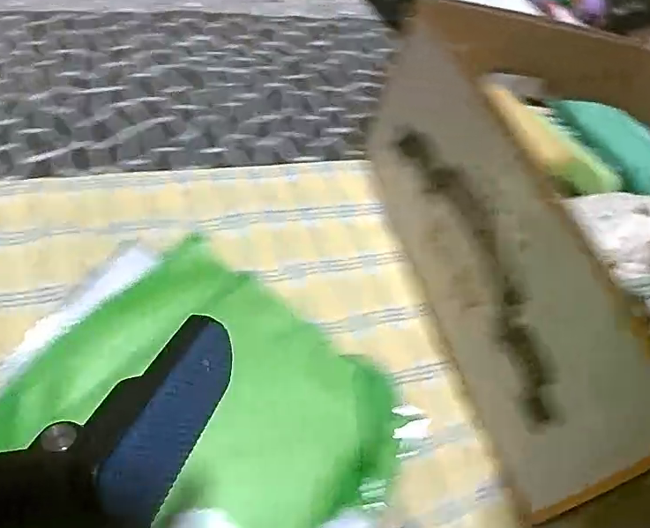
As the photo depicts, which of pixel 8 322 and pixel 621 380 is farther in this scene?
pixel 8 322

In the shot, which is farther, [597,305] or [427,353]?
[427,353]

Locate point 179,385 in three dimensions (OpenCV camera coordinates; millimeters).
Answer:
(-28, 23, 100)

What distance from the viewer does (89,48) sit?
451 mm

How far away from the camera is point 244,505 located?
0.806ft

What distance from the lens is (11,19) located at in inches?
17.42

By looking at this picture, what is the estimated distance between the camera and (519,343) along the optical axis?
283 millimetres

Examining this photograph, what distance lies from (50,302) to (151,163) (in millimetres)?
140

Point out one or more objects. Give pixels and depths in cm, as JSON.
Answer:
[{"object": "green packet", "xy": [250, 391], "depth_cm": 28.2}, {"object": "yellow checked cloth", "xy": [21, 233], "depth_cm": 32.8}, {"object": "stone-patterned tabletop", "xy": [92, 74], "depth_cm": 43.4}]

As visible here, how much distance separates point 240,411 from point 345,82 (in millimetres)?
363

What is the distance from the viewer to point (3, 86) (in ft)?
1.298

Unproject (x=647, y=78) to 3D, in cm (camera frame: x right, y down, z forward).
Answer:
(31.1, -17.6, 44.0)

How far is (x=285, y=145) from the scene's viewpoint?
1.473 feet

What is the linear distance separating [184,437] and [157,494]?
0.014 metres

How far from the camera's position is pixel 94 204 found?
0.358 metres

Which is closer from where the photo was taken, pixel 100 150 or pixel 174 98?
pixel 100 150

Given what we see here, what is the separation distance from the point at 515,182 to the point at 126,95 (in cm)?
33.1

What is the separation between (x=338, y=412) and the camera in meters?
0.288
